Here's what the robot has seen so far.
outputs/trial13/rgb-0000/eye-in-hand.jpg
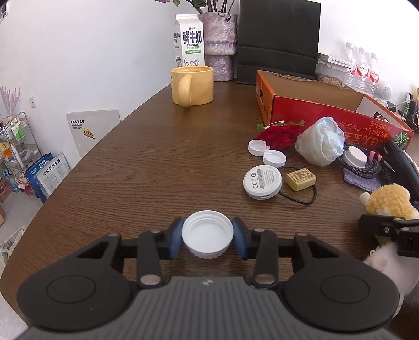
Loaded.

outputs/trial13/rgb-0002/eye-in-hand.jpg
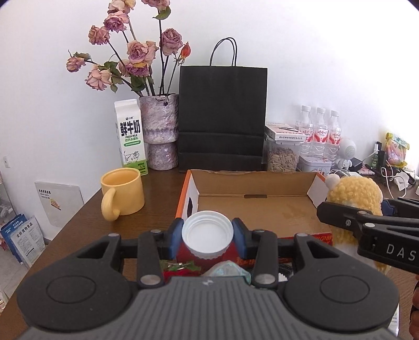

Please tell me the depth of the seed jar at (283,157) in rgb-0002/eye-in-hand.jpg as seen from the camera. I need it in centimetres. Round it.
56

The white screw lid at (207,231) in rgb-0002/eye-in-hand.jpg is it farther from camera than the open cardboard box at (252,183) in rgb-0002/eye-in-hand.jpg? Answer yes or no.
no

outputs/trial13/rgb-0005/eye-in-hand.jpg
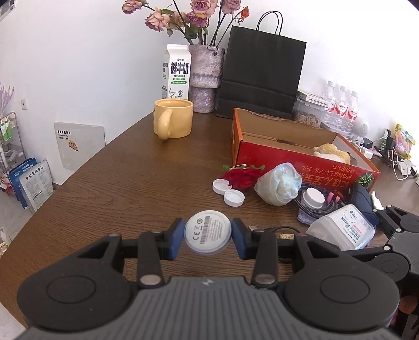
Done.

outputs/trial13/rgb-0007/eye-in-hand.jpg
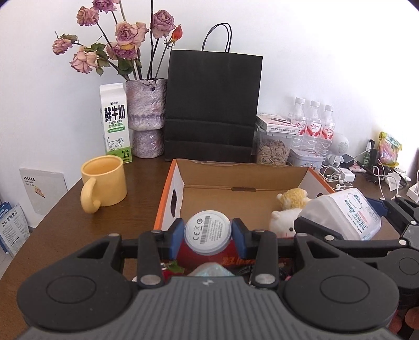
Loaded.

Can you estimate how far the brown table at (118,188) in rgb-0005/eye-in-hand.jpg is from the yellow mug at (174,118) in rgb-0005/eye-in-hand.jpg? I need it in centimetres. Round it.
21

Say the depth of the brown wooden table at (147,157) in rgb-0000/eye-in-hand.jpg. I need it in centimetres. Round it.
26

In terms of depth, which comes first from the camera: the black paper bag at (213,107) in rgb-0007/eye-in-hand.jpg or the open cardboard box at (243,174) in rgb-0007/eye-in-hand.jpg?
open cardboard box

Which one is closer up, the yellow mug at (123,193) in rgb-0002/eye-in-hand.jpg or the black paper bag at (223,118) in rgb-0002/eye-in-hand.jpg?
yellow mug

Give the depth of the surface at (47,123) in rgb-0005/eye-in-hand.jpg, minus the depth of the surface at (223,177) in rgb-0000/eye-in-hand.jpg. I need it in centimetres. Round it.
68

